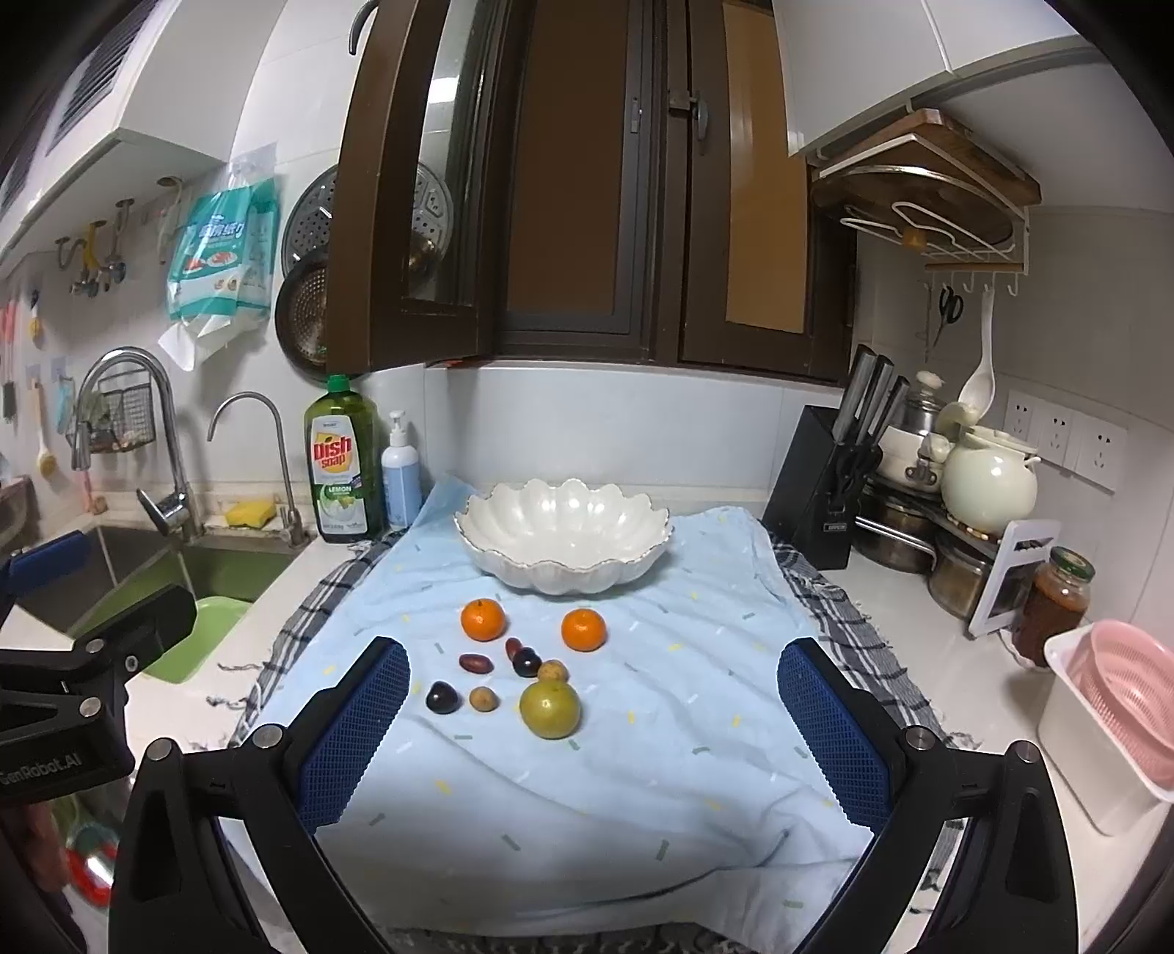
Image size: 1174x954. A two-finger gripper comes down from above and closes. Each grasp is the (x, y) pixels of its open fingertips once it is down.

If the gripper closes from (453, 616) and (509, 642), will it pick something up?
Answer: Yes

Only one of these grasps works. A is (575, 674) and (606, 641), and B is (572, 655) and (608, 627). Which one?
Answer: B

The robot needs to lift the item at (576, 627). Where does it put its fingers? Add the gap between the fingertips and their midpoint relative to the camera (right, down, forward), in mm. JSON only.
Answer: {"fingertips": [[544, 641], [621, 633]], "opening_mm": 80, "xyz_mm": [-10, 133, 442]}

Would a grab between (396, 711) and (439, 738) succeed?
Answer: No

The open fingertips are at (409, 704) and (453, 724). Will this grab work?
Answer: No

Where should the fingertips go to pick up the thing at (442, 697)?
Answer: [[418, 692], [468, 710]]

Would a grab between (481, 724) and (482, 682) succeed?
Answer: Yes

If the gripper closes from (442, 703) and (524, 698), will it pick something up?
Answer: No

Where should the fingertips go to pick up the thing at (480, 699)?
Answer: [[482, 678], [485, 727]]

